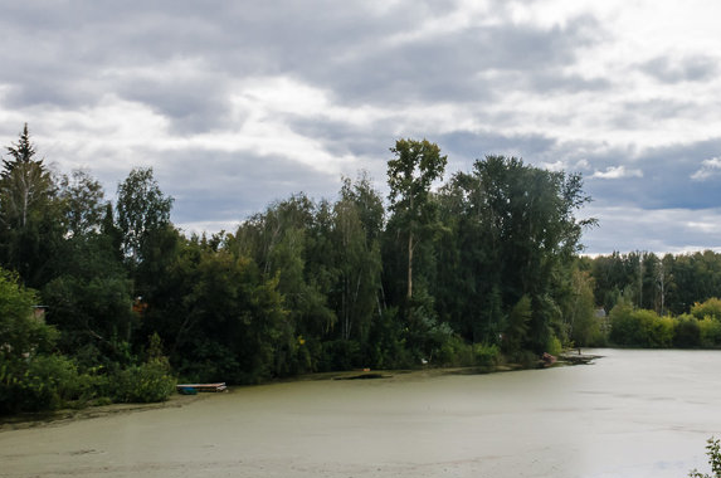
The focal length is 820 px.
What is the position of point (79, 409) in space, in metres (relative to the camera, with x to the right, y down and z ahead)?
(-8.61, 5.21, 27.43)

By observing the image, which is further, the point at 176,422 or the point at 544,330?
the point at 544,330

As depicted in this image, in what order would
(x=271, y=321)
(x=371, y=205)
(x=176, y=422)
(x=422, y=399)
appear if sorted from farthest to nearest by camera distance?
(x=371, y=205)
(x=271, y=321)
(x=422, y=399)
(x=176, y=422)

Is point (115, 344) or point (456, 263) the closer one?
point (115, 344)

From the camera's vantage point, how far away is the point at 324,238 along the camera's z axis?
40914 mm

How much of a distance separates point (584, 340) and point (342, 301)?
104ft

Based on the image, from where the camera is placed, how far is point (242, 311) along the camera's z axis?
115ft

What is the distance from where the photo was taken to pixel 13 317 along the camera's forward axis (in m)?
25.6

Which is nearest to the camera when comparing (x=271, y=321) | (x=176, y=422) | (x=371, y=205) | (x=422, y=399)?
(x=176, y=422)

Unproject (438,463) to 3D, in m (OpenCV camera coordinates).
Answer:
(1.66, 4.55, 17.22)

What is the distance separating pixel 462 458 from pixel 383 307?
27317 mm

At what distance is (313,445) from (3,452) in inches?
264

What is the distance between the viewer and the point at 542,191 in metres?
50.7

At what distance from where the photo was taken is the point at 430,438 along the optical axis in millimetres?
20561

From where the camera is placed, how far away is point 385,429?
2221 cm

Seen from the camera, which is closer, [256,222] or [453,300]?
[256,222]

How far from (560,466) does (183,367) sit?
2091 centimetres

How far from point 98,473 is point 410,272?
30253mm

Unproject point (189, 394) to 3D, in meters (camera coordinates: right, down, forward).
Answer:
(-6.18, 5.64, 31.98)

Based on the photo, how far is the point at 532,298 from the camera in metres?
50.5

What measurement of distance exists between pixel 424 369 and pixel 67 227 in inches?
765

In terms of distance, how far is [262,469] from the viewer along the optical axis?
16.9 meters

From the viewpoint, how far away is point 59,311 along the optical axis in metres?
31.1
